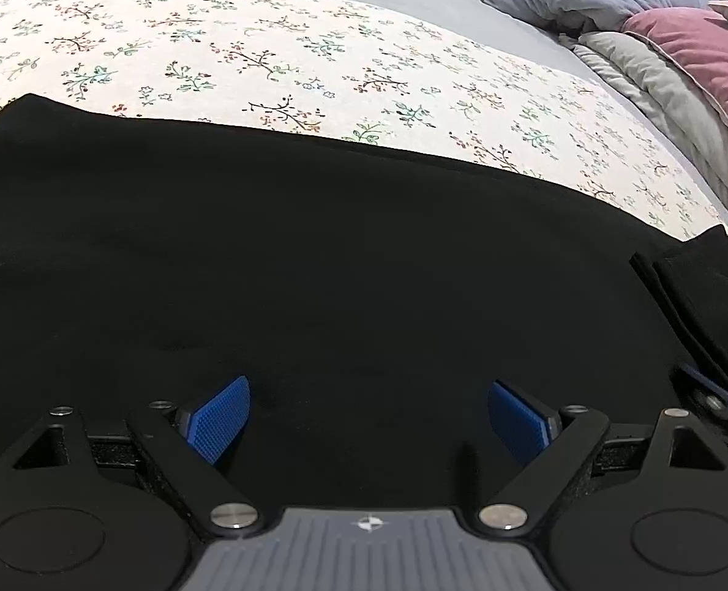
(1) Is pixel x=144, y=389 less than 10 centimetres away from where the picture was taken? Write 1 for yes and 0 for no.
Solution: 0
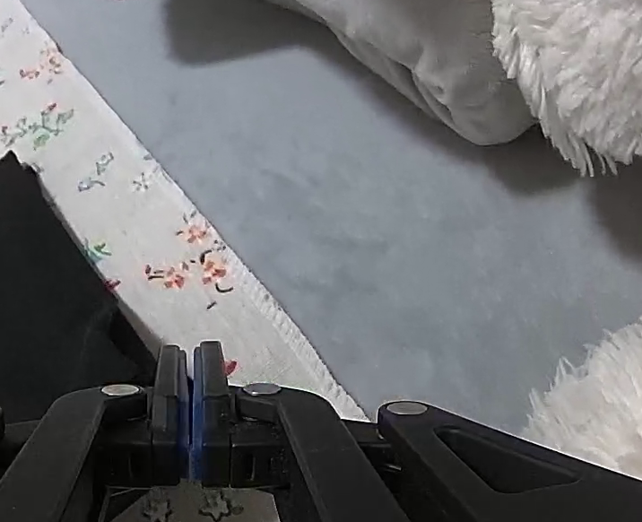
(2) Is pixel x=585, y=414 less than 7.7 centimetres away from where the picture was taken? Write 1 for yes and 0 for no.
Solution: 0
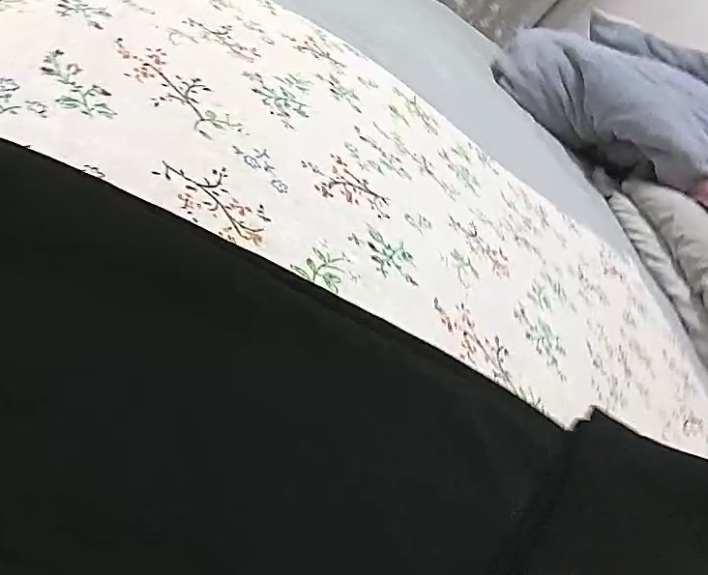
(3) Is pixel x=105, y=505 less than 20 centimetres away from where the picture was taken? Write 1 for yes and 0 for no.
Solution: 1
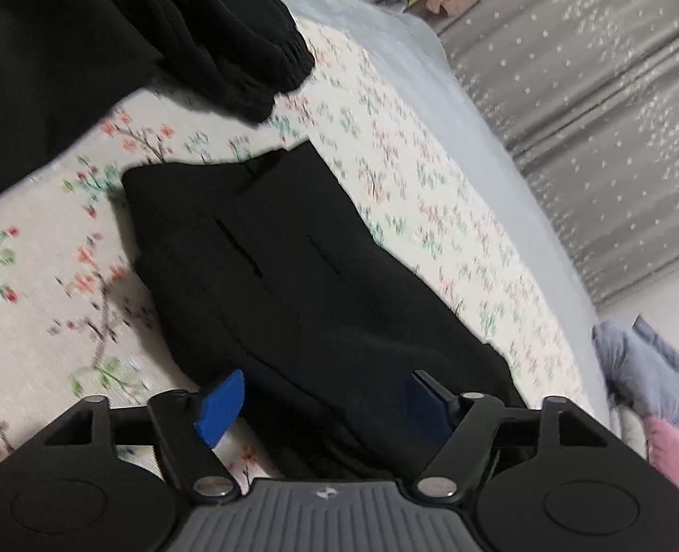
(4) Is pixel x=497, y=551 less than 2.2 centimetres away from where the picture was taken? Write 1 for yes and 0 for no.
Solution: 0
